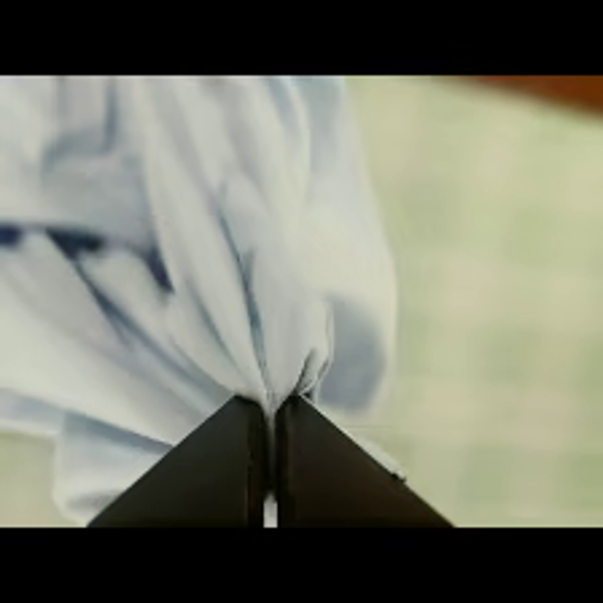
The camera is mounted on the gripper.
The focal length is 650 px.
Depth of the surface at x=577, y=362 from the viewer (mm)? A rough figure will do. Number only.
448
How far off is the surface at x=504, y=367 from whoever took this picture (mm)? A rough figure will do. Number only.
433
Can you measure the surface at x=407, y=98 to the surface at x=520, y=380 (mm)? A rough figure will do. Number only.
201
What is the depth value of the surface at x=472, y=216 (mm)? A rough figure will do. Number only.
409
How far do you reckon the surface at x=472, y=216 is from the surface at x=518, y=109 (mm)? A rough figure will do. Number only.
74
